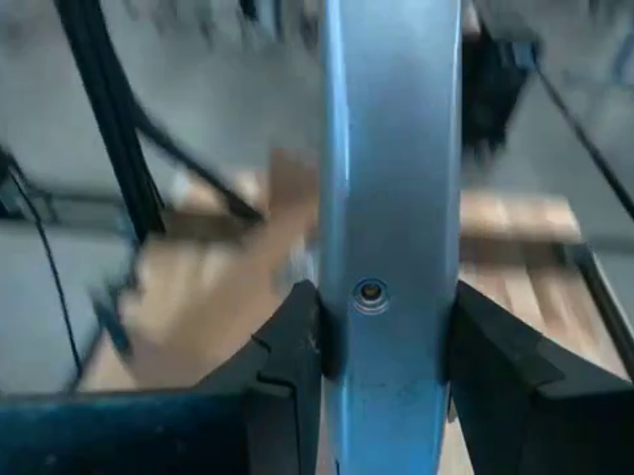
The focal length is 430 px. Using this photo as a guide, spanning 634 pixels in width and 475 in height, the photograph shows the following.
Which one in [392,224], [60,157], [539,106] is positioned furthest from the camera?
[539,106]

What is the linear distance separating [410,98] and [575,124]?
3.25 m

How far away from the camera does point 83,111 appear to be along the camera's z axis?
94.58 inches

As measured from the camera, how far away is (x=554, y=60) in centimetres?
346.9

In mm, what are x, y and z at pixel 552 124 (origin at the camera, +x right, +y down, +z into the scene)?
(1581, -757, 2739)

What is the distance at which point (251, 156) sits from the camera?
2.32 meters

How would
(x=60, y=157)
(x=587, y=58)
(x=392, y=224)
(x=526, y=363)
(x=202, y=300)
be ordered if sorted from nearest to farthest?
(x=526, y=363) < (x=392, y=224) < (x=202, y=300) < (x=60, y=157) < (x=587, y=58)

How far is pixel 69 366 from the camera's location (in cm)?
137.0

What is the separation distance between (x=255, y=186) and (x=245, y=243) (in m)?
0.15

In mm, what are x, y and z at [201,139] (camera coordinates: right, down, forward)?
(-634, -546, 2403)

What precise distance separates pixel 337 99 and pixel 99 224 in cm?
73.2

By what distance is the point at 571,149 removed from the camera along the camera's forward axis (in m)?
2.53

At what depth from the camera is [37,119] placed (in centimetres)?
234.6

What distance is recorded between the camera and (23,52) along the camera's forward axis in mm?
2876

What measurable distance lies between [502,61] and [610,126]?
53.07 inches

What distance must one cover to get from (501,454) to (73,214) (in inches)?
31.05

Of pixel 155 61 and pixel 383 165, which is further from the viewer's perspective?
pixel 155 61

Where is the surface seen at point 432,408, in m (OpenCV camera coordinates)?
(0.026, 0.038, 0.092)

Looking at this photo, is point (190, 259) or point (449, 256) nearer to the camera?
point (449, 256)

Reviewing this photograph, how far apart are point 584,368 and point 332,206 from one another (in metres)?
0.05

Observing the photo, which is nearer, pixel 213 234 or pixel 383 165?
pixel 383 165

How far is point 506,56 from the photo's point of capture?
1.94m

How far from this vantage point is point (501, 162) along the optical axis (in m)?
2.39
